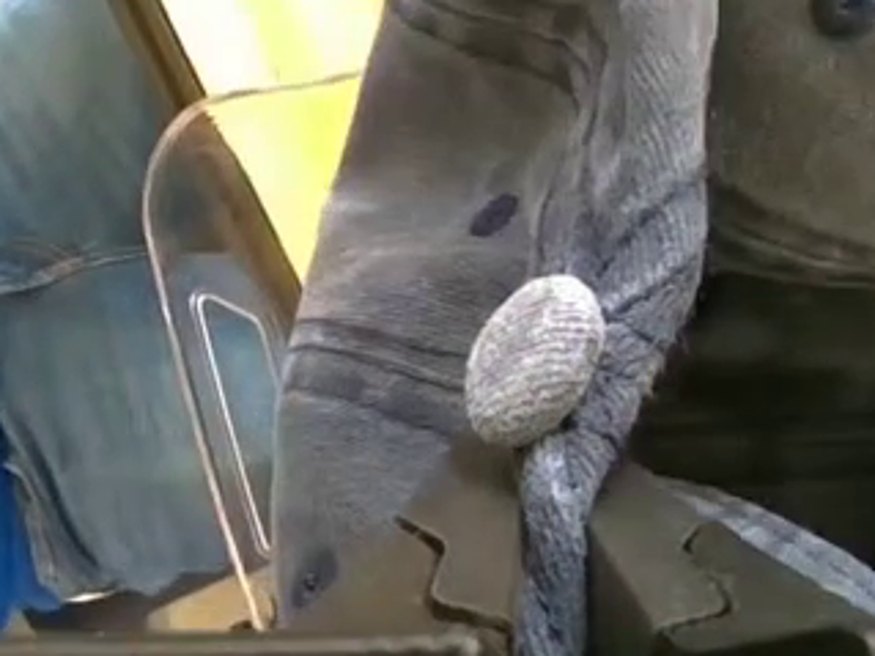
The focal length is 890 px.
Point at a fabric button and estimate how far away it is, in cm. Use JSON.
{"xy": [533, 355], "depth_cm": 9.0}
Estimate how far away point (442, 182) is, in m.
0.136
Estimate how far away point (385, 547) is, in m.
0.069
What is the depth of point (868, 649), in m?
0.036
